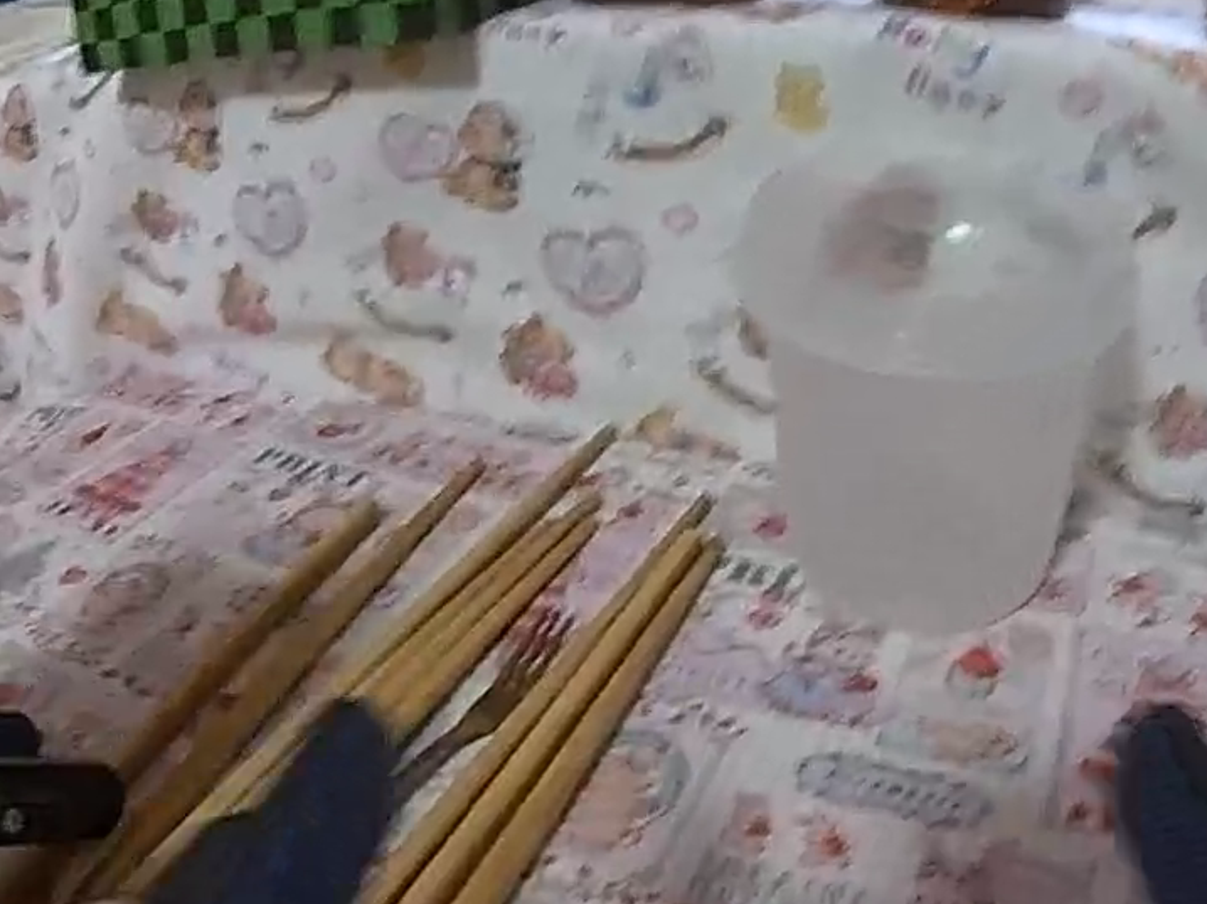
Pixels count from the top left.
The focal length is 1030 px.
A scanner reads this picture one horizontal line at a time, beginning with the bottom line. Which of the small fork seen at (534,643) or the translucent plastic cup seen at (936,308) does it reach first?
the small fork
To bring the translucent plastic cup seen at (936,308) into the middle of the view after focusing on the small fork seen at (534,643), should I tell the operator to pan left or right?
right
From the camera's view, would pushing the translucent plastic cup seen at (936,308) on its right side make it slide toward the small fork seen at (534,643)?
yes
